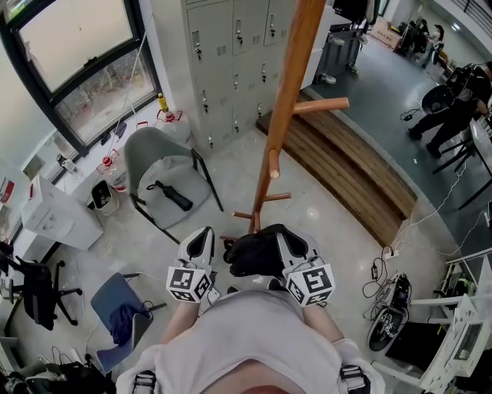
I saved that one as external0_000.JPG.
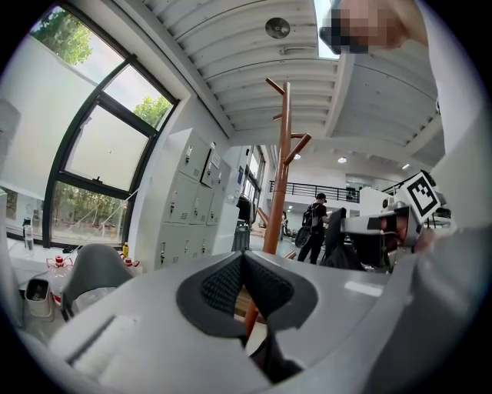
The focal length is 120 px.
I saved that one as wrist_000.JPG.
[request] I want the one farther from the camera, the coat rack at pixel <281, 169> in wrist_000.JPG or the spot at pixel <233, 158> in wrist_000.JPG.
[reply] spot at pixel <233, 158> in wrist_000.JPG
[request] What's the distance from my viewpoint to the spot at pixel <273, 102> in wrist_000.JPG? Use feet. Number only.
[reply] 5.0
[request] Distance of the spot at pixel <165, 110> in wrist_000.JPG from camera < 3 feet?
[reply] No
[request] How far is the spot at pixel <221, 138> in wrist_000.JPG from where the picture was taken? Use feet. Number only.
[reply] 7.2
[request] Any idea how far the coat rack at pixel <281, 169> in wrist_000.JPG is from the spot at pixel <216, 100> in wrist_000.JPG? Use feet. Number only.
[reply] 7.0
